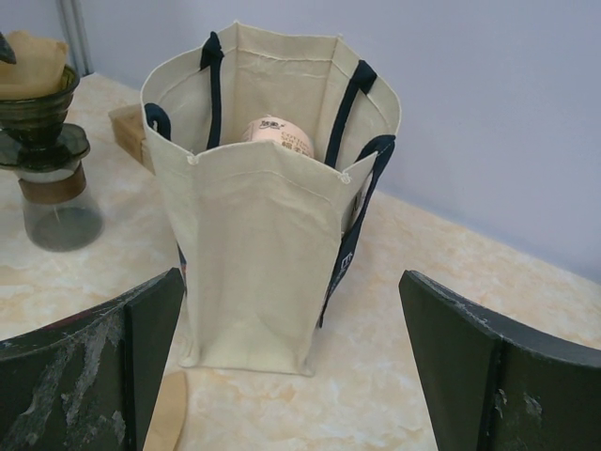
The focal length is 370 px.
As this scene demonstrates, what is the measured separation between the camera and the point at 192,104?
403mm

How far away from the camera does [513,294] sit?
1.871 feet

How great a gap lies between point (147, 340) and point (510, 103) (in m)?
0.592

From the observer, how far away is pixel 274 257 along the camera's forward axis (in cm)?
33.6

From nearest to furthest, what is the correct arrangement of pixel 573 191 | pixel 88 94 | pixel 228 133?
1. pixel 228 133
2. pixel 573 191
3. pixel 88 94

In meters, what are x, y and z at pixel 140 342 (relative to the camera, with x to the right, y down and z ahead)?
(-0.048, 0.034, 0.109)

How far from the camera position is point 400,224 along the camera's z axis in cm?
64.1

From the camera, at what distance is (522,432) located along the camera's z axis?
72mm

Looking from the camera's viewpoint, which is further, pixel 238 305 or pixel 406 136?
pixel 406 136

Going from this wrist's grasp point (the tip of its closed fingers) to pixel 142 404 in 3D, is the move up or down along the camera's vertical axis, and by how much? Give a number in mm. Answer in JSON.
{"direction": "down", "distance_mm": 33}

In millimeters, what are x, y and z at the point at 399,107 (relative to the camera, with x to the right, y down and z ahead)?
(97, -119, 360)

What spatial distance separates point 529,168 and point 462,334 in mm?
591

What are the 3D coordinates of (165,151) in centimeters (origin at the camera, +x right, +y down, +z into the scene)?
(-9.2, -5.3, 25.1)

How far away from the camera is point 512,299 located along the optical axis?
22.19 inches

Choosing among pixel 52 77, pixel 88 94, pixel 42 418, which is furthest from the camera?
pixel 88 94

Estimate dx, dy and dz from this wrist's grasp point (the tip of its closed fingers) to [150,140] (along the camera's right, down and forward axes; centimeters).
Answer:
(-10.4, -8.3, 11.3)

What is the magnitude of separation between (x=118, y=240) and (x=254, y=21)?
417 mm

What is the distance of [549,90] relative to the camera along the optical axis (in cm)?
50.5

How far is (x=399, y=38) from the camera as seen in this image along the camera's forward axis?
1.775ft

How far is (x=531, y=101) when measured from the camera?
522 millimetres

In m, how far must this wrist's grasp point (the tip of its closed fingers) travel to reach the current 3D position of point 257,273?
0.206

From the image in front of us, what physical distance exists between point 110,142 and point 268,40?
361mm

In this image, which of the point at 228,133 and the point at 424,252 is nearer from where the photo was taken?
the point at 228,133

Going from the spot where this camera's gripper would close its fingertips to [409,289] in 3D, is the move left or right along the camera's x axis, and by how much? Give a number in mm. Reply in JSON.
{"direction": "right", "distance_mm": 45}

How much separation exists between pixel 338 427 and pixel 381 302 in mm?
182

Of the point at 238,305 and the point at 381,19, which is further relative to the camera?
the point at 381,19

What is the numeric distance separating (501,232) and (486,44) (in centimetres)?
32.2
